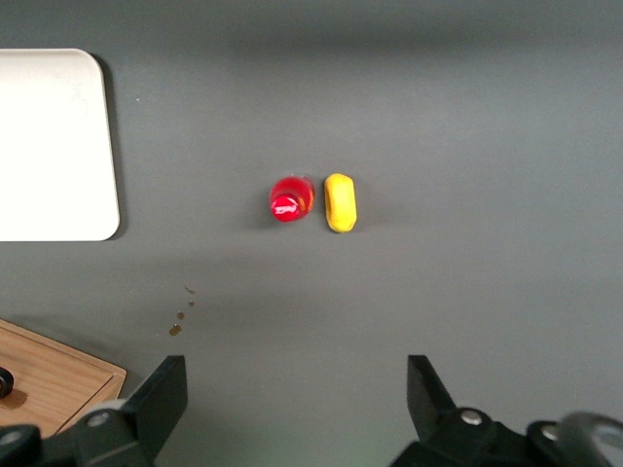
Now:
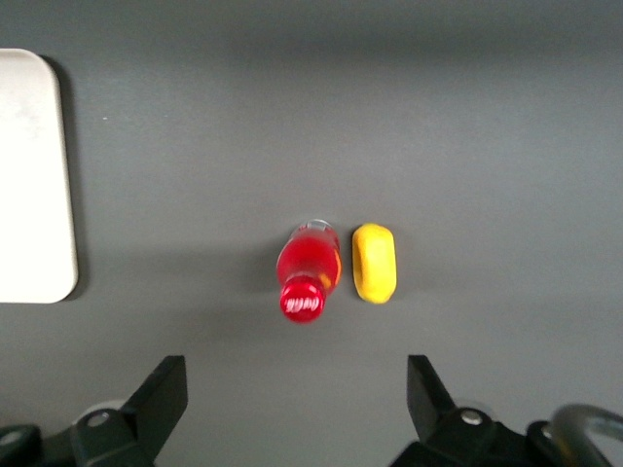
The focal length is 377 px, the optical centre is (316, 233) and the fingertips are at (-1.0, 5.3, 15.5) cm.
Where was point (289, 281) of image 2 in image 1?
[277, 196]
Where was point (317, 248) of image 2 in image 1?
[297, 183]
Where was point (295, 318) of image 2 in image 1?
[281, 218]
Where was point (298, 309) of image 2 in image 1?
[283, 212]
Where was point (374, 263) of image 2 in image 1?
[338, 200]
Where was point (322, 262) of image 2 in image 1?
[299, 190]
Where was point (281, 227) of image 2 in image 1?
[272, 179]
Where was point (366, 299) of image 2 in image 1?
[334, 227]
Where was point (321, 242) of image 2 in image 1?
[300, 182]
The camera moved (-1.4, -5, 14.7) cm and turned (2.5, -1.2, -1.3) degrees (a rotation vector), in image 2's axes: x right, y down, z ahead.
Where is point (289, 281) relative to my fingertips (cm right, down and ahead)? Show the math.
Match in image 1: (277, 196)
Lens distortion: small
With the camera's turn undone = (277, 196) rotated by (-2.5, 1.2, 1.3) degrees = (286, 212)
Parallax in y = 212 - 281 = -69 px
Pixels from centre = 212 - 233 = -21 px
Depth = (focal length × move down - pixels from centre × move ahead) / parallax = (377 × (-5) - (-21) × 14.7) / (-69) = (-1885 - (-308.7)) / (-69) = -1576.3 / (-69) = 22.8 cm
Right of the camera = (x - centre x) × depth / focal length = (289 - 316) × 22.8 / 377 = -1.6 cm
Down from the camera = (y - centre y) × depth / focal length = (281 - 233) × 22.8 / 377 = 2.9 cm
From the fingertips = (right, down, depth) - fingertips = (-1.6, 2.9, 22.8) - (-1.0, 5.3, 15.5) = (-0.6, -2.4, 7.3) cm
Between the fingers? no
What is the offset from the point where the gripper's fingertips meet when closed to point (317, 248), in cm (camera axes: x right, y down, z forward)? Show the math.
Match in image 1: (297, 183)
Lens distortion: small
With the camera's turn undone = (297, 183) rotated by (-2.5, 1.2, 1.3) degrees = (306, 199)
Parallax in y = 199 - 248 = -49 px
Pixels from centre = 199 - 233 = -34 px
Depth = (focal length × move down - pixels from centre × move ahead) / parallax = (377 × (-5) - (-34) × 14.7) / (-49) = (-1885 - (-499.8)) / (-49) = -1385.2 / (-49) = 28.3 cm
Right of the camera = (x - centre x) × depth / focal length = (317 - 316) × 28.3 / 377 = 0.1 cm
Down from the camera = (y - centre y) × depth / focal length = (248 - 233) × 28.3 / 377 = 1.1 cm
From the fingertips = (right, down, depth) - fingertips = (0.1, 1.1, 28.3) - (-1.0, 5.3, 15.5) = (1.1, -4.2, 12.8) cm
Between the fingers? no
